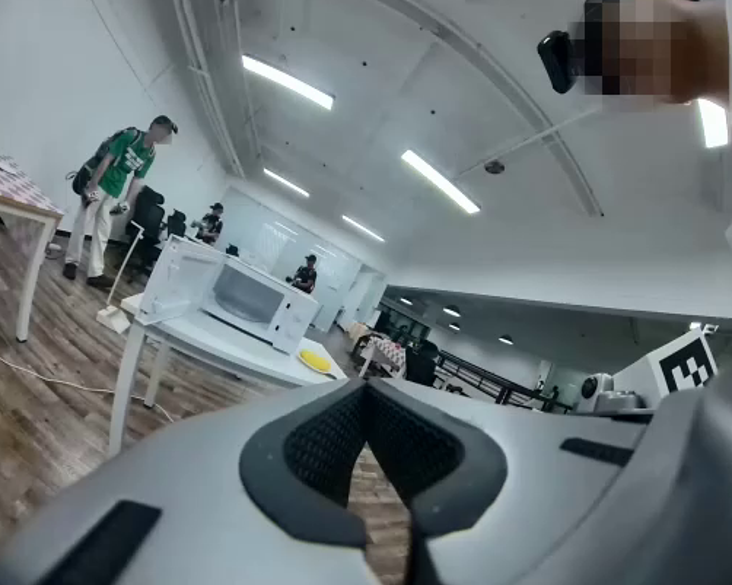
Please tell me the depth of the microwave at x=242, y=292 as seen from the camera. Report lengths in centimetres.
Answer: Close to 104.1 cm.
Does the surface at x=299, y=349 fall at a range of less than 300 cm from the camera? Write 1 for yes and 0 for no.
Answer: 1
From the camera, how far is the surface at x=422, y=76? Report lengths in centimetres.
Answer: Approximately 183.6 cm.
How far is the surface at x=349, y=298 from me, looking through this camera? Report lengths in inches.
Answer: I'd estimate 249.5 in.
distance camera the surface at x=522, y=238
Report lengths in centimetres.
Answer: About 310.8 cm from the camera.
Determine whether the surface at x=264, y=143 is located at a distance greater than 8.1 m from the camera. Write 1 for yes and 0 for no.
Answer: 0
